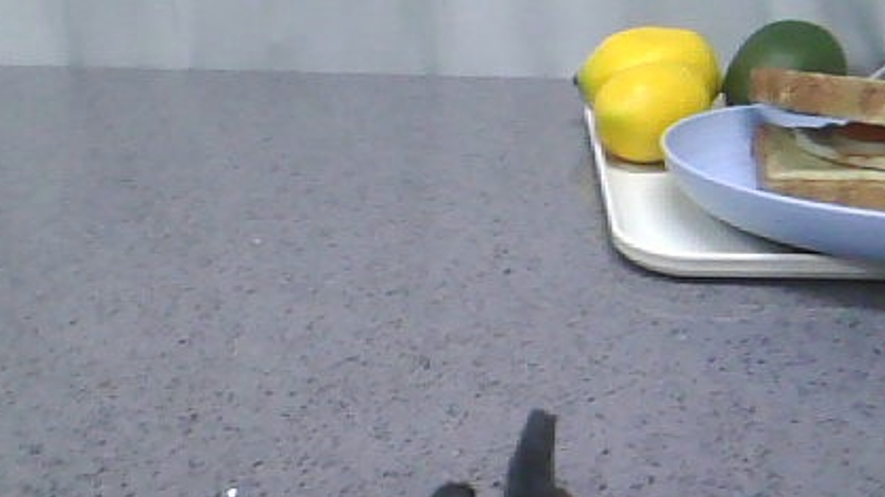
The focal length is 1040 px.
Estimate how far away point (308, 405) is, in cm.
36.6
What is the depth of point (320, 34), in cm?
76.2
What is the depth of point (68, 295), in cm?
43.8
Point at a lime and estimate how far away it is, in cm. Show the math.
Pixel: (803, 45)
Edges: (726, 72), (838, 39)
Span in pixels = √((838 - 726)² + (72 - 39)²) = 117 px
Physical span ≈ 7.0 cm
Depth = focal length · physical span / span in pixels = 1040 · 7.0 / 117 = 62.2 cm
